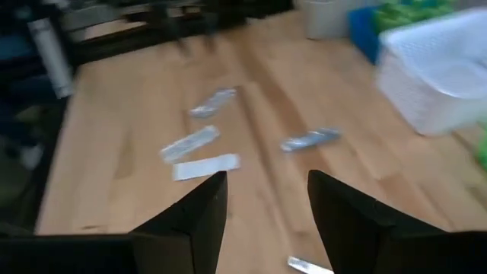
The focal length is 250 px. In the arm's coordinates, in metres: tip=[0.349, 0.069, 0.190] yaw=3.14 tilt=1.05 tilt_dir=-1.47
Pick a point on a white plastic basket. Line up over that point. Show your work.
White plastic basket: pixel (431, 71)
Spot straight below the gripper: (288, 270)
Offset right in the image ≈ 0.272 m
Offset up in the image ≈ 0.294 m
Image right, in the arm's axes = (cos(yaw), sin(yaw)) = (cos(3.14), sin(3.14)) = (-1.000, 0.002)
Image up, in the arm's axes = (-sin(yaw), cos(yaw)) = (-0.002, -1.000)
Move = offset right × image right + offset up × image up = 0.272 × (-1.000, 0.002) + 0.294 × (-0.002, -1.000) = (-0.273, -0.293) m
Target = tip + move = (0.349, 0.069) + (-0.273, -0.293) = (0.076, -0.224) m
Distance to move = √((-0.273)² + (-0.293)²) = 0.400 m
Already lined up (within 0.02 m)? 0.400 ≥ 0.02, so no
